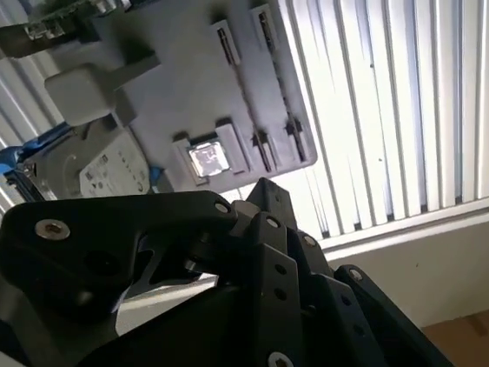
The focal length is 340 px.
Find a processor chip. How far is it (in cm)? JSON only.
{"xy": [208, 156], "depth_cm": 34.7}
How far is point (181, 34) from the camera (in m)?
0.300
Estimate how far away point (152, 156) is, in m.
0.358
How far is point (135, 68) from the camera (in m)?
0.257
